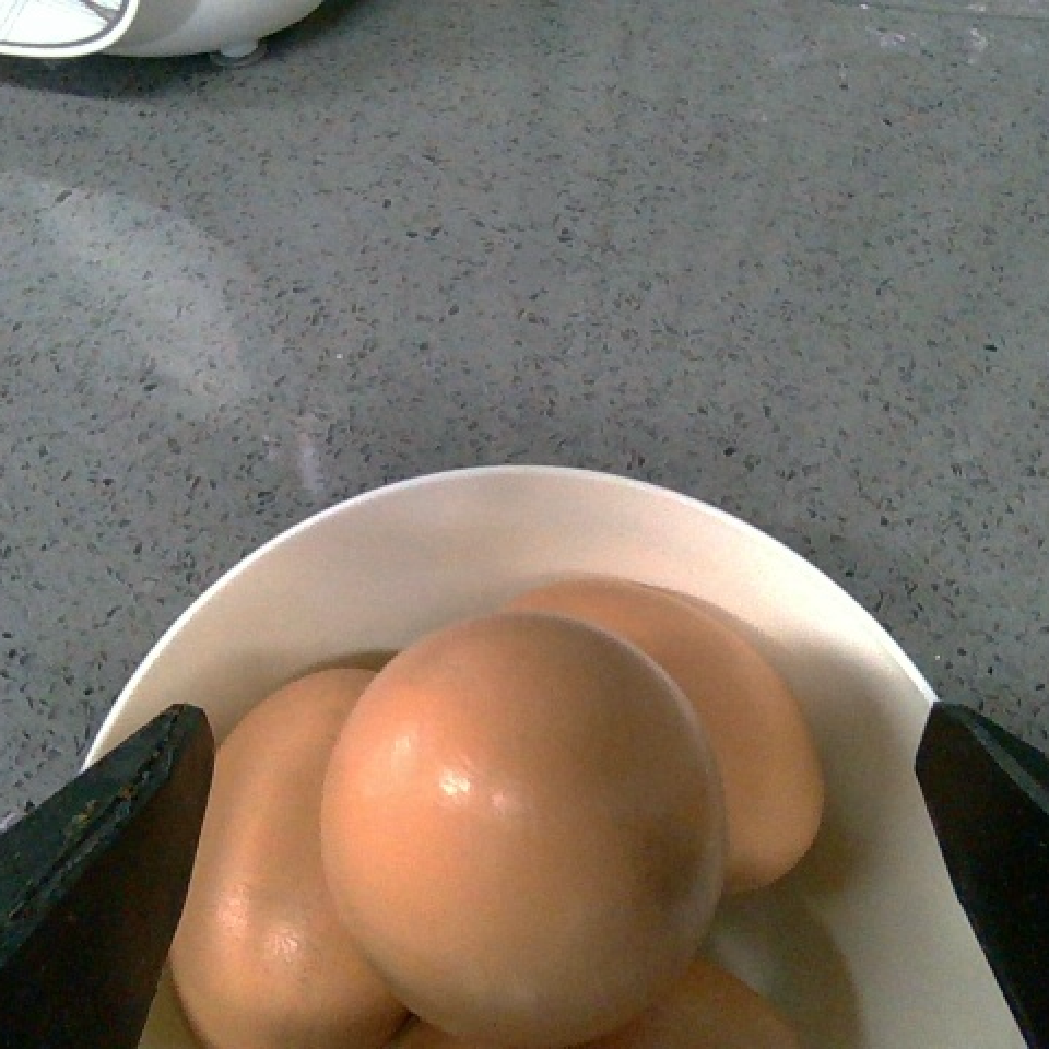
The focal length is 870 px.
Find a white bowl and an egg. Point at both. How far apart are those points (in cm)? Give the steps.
White bowl: at (859, 945), depth ≈ 11.6 cm
Egg: at (525, 831), depth ≈ 7.5 cm
Offset in the image plane ≈ 5.6 cm
Depth offset = 11.6 − 7.5 = 4.1 cm
Total distance = √(offset in the image plane² + depth offset²) = √(5.6² + 4.1²) = 6.9 cm
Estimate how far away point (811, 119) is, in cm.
25.4
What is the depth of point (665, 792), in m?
0.080
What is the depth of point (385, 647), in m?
0.136
